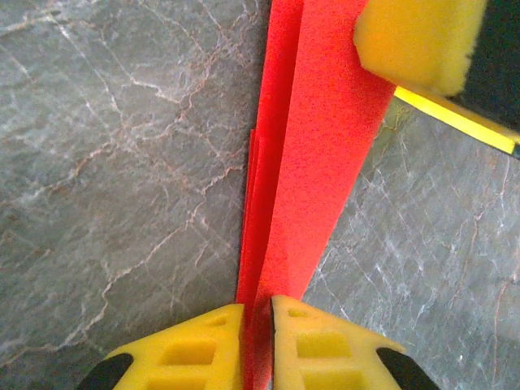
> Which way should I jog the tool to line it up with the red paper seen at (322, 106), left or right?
Right.
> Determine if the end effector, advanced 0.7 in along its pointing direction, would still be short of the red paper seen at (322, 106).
Yes.
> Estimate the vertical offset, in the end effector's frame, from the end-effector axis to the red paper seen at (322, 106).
Up by 2.1 in.
